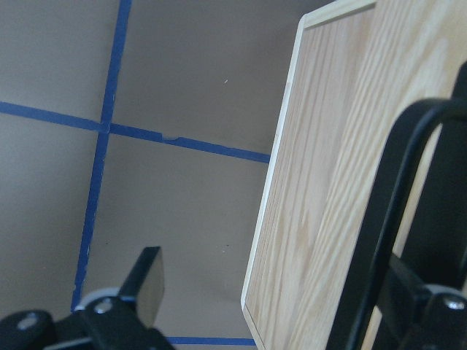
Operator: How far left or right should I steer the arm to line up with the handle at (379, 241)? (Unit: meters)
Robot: 0.041 meters right.
